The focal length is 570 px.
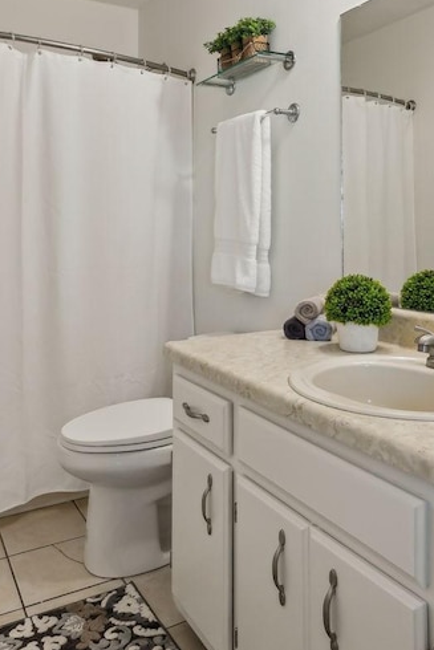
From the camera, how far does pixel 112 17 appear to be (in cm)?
300

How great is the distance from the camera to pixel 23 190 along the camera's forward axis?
2251 millimetres

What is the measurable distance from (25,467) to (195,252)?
1.18 metres

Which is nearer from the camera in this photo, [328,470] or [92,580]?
[328,470]

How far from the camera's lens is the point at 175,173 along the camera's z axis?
2638 millimetres

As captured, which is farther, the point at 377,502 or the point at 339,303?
the point at 339,303

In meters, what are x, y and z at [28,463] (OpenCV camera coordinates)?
(-0.77, 0.55, 2.42)

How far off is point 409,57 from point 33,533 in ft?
7.07

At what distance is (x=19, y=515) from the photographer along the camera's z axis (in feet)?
8.23

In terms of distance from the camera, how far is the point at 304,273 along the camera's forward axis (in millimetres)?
1976

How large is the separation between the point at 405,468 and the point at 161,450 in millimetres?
1216

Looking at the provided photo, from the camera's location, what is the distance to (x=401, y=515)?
91cm

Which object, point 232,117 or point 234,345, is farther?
point 232,117

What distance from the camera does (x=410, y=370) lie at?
1380mm

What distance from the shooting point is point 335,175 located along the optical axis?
5.90 ft

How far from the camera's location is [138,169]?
2501 mm

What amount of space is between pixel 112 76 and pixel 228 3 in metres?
0.58

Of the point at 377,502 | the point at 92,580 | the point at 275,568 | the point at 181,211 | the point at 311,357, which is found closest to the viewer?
the point at 377,502

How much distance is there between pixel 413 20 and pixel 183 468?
138 cm

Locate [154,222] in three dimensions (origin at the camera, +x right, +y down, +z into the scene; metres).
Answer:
(-0.29, -0.48, 2.58)

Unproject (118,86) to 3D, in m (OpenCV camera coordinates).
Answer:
(-0.43, -1.05, 2.39)

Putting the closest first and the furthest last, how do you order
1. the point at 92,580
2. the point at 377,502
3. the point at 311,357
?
the point at 377,502, the point at 311,357, the point at 92,580

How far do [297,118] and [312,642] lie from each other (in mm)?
1524
